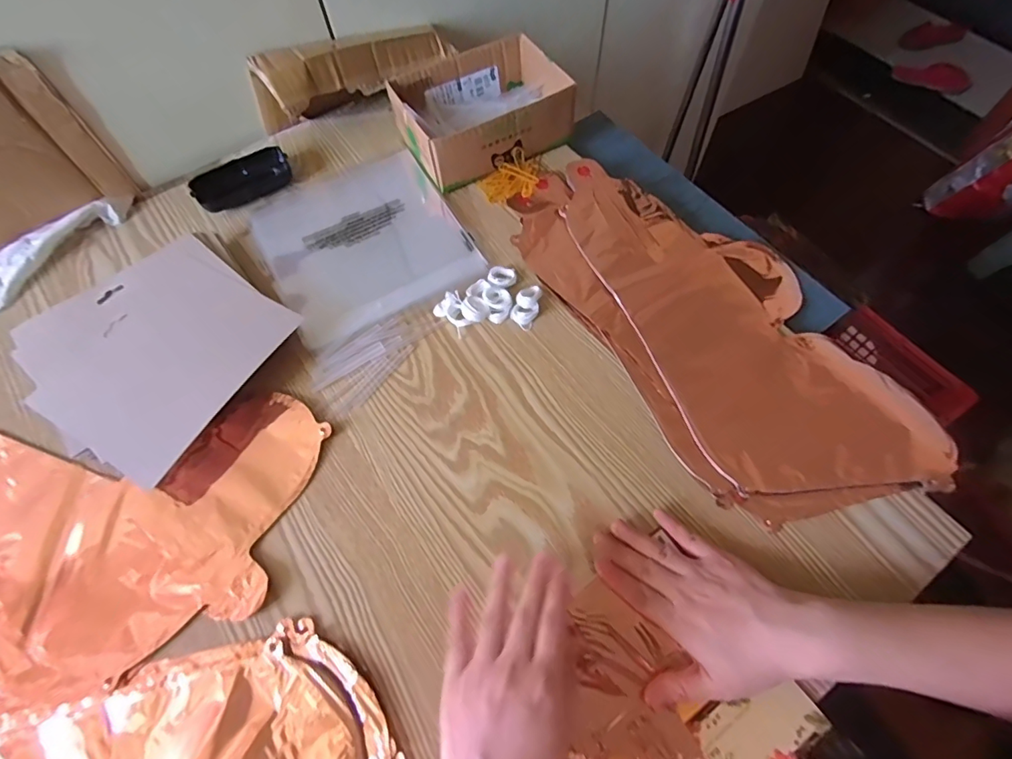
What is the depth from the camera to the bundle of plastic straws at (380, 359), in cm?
47.6
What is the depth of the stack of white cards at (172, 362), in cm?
47.2
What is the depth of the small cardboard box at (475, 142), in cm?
58.3
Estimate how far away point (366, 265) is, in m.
0.536
